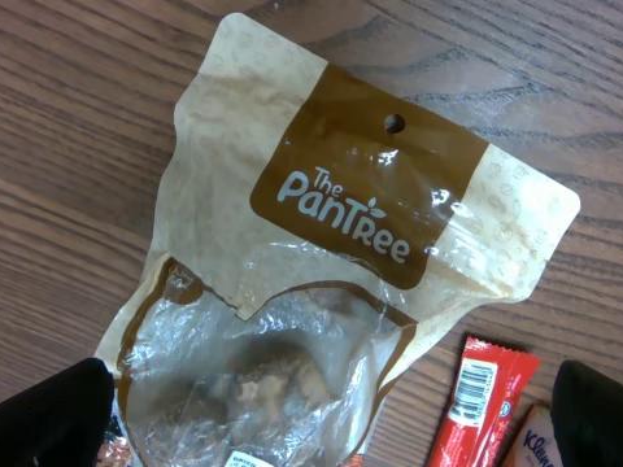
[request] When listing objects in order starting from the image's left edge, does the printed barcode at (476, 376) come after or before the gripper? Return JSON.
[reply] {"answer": "after"}
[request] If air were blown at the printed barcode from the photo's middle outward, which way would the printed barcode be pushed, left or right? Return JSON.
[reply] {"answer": "right"}
